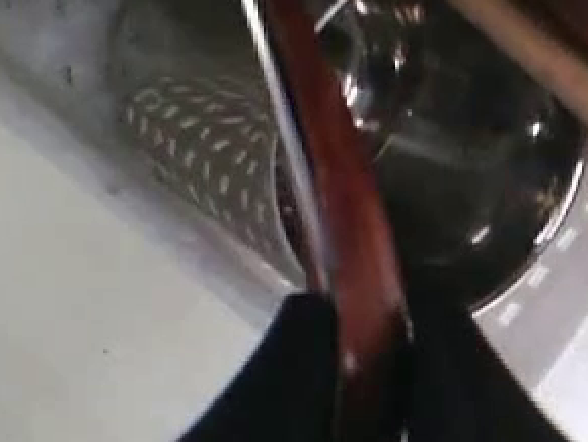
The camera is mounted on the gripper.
Looking at this photo, is the spot at column 349, row 250 or the spot at column 142, row 422 farther from where the picture was taken?
(a) the spot at column 349, row 250
(b) the spot at column 142, row 422
Answer:
b
Between the spot at column 63, row 351 and the spot at column 349, row 250, how far is it?
(a) 28.7 centimetres
(b) 3.6 centimetres
(c) 7.2 centimetres
(d) 14.4 centimetres
Answer:
d
What's the distance to the spot at column 566, row 59 from the camera position?
(a) 22.4 centimetres
(b) 13.5 centimetres
Answer:
b
Estimate depth: the spot at column 224, row 416.
(a) 5.9 centimetres
(b) 8.9 centimetres
(c) 3.9 centimetres
(d) 2.6 centimetres
Answer:
b
What distance separates the spot at column 63, row 351 from the camera?
(a) 48.9 centimetres
(b) 11.9 centimetres
(c) 24.1 centimetres
Answer:
c
What's the depth to the spot at column 51, row 9?
(a) 43.5 centimetres
(b) 21.3 centimetres
(c) 88.9 centimetres
(d) 181.6 centimetres
Answer:
b
Along the viewing direction, how far away is the spot at column 84, row 144?
(a) 22.7 centimetres
(b) 95.3 centimetres
(c) 46.5 centimetres
Answer:
a
